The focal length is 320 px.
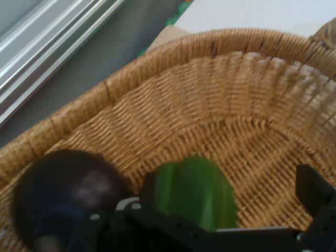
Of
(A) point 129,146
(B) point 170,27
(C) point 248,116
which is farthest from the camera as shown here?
(B) point 170,27

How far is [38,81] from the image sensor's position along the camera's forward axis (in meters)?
0.336

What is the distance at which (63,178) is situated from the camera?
0.627 ft

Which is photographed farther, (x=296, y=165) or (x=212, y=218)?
(x=296, y=165)

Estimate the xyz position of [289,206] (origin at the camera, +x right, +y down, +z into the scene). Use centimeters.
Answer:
(9.8, 6.5, 26.0)

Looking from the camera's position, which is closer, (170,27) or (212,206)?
(212,206)

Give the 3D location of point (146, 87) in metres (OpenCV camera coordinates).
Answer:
(-0.017, -0.030, 0.246)

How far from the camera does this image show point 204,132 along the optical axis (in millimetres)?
284

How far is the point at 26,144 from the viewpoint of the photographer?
198 mm

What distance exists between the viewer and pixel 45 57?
0.332 m

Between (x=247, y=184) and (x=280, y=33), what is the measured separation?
125 mm

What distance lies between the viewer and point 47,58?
1.093ft

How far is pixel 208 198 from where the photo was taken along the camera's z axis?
20.2cm

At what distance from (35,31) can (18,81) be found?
59 millimetres

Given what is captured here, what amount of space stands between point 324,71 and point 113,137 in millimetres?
176

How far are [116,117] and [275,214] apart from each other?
0.488 ft

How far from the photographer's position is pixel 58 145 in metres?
0.216
